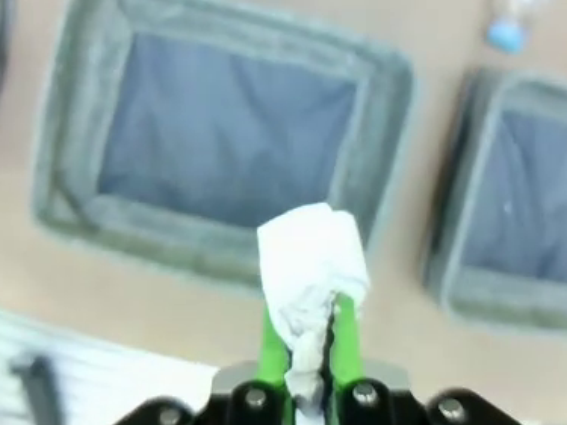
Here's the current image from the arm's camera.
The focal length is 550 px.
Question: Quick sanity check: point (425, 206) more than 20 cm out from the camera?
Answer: yes

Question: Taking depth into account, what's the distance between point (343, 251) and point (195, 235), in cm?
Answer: Approximately 37.2 cm.

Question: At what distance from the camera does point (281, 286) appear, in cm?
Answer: Roughly 14.2 cm from the viewpoint.

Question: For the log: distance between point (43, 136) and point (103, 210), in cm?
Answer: It's about 10.5 cm.

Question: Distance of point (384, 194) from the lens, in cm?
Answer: About 42.7 cm.

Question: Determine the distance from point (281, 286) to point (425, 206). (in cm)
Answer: 39.6 cm or so.

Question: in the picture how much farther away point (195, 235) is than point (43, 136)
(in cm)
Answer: I'd say 9.3 cm.

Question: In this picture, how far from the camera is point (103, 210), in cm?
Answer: 49.6 cm, roughly.

